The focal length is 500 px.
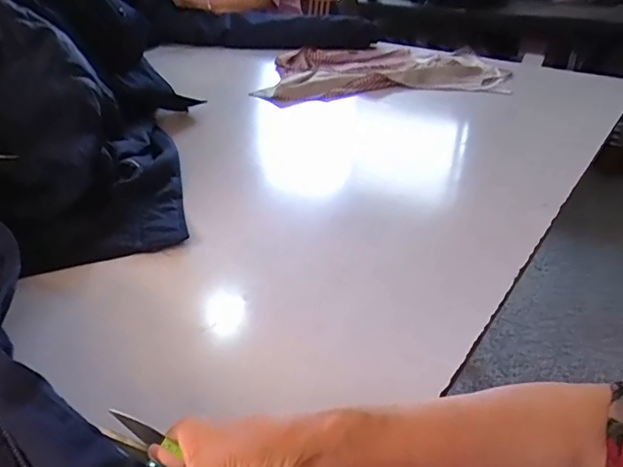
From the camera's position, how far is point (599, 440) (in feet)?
1.102

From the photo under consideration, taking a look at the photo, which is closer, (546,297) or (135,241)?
(135,241)

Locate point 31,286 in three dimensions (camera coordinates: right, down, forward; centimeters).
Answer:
(-30.2, 5.7, 54.3)

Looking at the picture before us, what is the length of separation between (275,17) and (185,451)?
1588 mm

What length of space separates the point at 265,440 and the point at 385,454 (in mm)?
78

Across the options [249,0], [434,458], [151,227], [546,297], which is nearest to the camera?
[434,458]

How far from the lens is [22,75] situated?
62.6cm

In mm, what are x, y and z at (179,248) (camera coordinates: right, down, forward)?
(-164, 18, 624)

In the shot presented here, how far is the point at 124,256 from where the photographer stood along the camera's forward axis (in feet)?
1.951

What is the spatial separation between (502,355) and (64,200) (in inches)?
52.93

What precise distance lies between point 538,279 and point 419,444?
179.8cm

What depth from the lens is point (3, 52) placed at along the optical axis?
623 millimetres

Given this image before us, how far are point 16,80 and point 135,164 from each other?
0.592 feet

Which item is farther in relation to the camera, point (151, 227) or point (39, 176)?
point (151, 227)

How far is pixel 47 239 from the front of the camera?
1.884ft

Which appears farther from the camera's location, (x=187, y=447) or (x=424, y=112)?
(x=424, y=112)

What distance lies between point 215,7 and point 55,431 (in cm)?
210.5

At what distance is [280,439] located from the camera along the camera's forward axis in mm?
291

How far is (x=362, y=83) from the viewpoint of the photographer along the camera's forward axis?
1.273 m

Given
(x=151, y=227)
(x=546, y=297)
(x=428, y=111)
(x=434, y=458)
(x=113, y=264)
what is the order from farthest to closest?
(x=546, y=297) > (x=428, y=111) > (x=151, y=227) > (x=113, y=264) > (x=434, y=458)

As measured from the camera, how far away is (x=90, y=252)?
23.37 inches

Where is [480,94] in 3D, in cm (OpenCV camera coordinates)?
(45.7, -37.8, 136.5)

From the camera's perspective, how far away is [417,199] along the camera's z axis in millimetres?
2385
